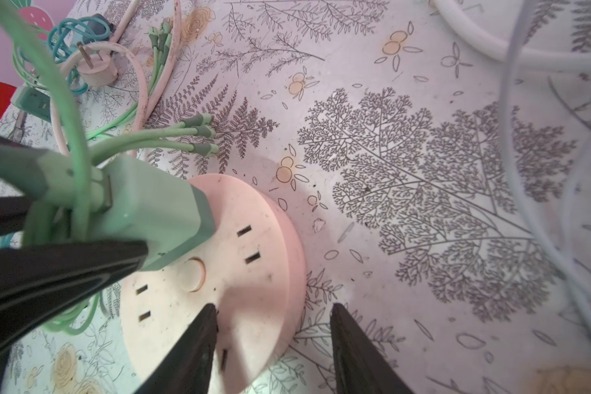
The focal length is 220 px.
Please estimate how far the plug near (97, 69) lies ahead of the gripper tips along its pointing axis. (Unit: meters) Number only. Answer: 0.221
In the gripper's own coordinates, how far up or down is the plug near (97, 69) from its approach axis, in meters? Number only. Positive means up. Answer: 0.089
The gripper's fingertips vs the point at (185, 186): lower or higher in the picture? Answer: lower
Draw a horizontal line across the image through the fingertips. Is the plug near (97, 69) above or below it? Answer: above
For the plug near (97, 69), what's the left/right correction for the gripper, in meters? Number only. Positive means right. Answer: -0.196
